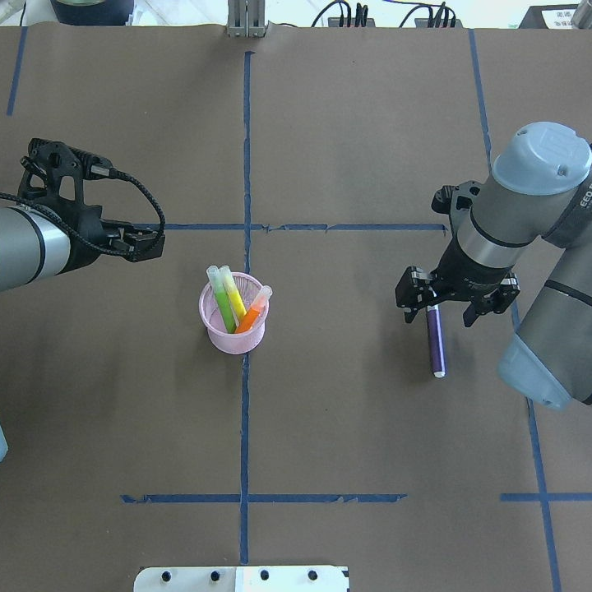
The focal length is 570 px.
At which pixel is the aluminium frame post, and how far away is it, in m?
(246, 18), 0.994 m
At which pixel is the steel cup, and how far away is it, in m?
(589, 14), 1.074 m
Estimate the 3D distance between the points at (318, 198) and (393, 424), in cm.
36.9
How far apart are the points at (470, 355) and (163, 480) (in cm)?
46.4
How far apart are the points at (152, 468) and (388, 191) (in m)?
0.554
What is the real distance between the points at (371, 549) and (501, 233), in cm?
42.8
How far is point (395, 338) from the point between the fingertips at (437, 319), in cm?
6.5
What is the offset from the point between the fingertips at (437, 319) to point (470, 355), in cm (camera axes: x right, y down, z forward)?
5.3, 5.3, 1.5
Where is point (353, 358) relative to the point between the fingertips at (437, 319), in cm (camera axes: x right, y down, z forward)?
-11.7, 5.6, 1.2
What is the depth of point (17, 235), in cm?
50.6
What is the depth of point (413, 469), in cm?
77.0
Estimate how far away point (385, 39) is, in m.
1.030
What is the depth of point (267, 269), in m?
0.870
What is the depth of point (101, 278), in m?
0.865
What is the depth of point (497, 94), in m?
0.986
